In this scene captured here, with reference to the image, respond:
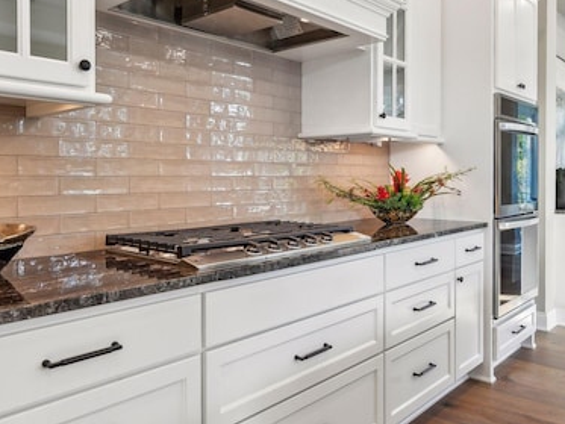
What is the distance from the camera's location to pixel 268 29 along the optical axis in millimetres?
2494

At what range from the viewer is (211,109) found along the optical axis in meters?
2.31

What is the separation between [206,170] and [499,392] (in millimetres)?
2076

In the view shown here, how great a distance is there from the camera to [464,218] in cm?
323

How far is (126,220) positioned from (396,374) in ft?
4.43

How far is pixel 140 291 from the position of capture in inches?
52.1

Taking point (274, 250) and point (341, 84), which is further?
point (341, 84)

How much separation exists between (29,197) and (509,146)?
2.72 meters

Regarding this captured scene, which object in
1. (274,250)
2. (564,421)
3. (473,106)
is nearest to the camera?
(274,250)

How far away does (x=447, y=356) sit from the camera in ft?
9.16

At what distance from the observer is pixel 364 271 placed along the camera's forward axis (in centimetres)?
213

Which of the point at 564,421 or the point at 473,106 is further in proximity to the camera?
the point at 473,106

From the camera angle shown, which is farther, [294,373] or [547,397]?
[547,397]

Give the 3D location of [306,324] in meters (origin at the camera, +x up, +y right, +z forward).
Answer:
(-0.39, 0.08, 1.85)

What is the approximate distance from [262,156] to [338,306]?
0.92 meters

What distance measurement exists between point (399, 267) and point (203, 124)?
106 centimetres

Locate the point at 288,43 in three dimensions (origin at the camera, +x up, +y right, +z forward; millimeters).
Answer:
(823, 30, 2520)

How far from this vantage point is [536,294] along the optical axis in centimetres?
392

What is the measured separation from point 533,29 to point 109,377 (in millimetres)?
3599

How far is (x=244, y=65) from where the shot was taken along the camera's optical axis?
247 cm

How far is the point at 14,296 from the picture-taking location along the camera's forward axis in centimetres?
121

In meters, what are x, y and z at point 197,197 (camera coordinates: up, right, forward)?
(0.06, -0.37, 2.27)

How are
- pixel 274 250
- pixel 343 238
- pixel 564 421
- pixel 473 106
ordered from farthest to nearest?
pixel 473 106 → pixel 564 421 → pixel 343 238 → pixel 274 250
